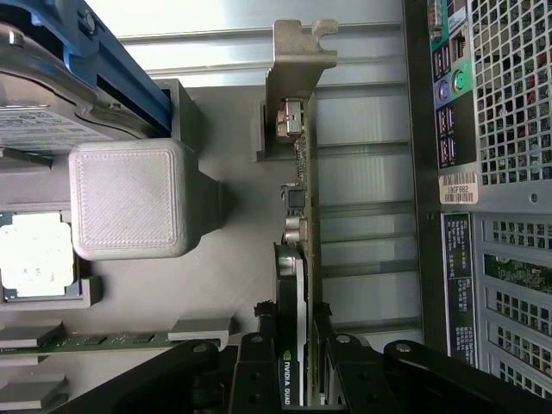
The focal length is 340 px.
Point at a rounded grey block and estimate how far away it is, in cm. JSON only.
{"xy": [129, 197], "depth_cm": 7.9}
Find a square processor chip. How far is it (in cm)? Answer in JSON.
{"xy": [34, 259], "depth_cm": 20.0}
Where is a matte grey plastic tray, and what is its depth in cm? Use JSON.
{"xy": [234, 259], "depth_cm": 22.1}
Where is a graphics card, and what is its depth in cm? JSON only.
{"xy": [304, 197], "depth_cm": 15.4}
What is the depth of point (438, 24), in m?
0.195
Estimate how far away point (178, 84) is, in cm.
17.9
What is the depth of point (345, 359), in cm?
9.5
